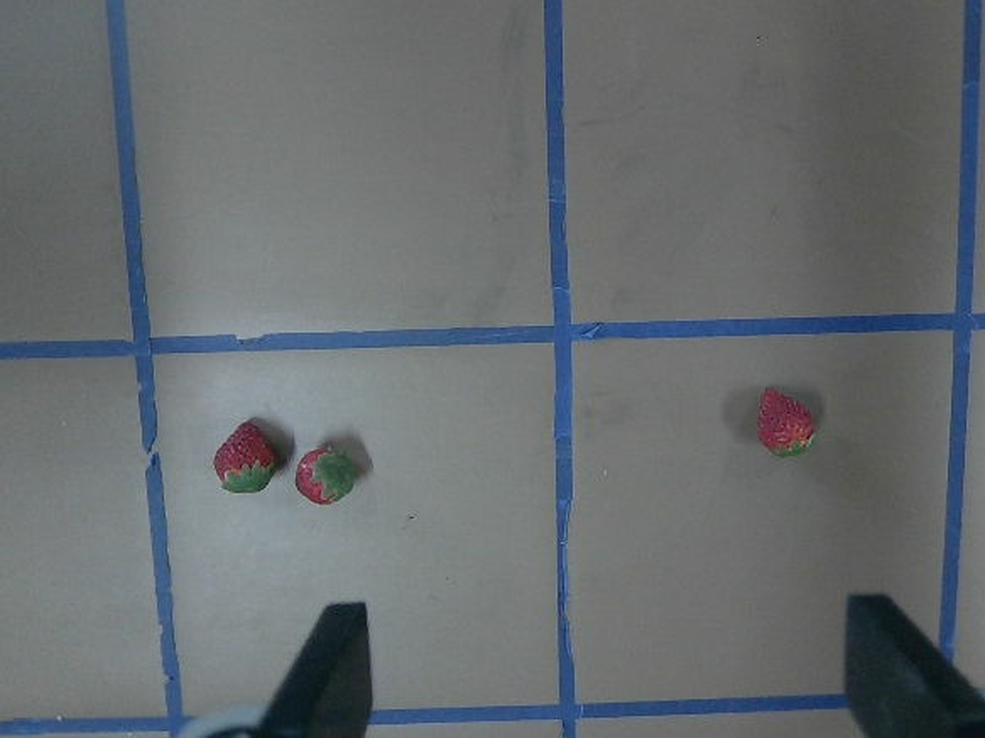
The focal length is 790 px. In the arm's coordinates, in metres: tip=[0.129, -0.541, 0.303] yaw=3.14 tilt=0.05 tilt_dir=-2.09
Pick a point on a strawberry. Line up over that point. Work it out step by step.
Strawberry: pixel (786, 426)
Spot straight below the gripper: (557, 400)
Offset right in the image ≈ 0.127 m
Offset up in the image ≈ -0.014 m
Image right, in the arm's axes = (cos(yaw), sin(yaw)) = (cos(3.14), sin(3.14)) = (-1.000, 0.002)
Image up, in the arm's axes = (-sin(yaw), cos(yaw)) = (-0.002, -1.000)
Move = offset right × image right + offset up × image up = 0.127 × (-1.000, 0.002) + (-0.014) × (-0.002, -1.000) = (-0.127, 0.014) m
Target = tip + move = (0.129, -0.541) + (-0.127, 0.014) = (0.002, -0.527) m
Length of the move = √((-0.127)² + 0.014²) = 0.128 m
Already lined up (within 0.02 m)? 0.128 ≥ 0.02, so no
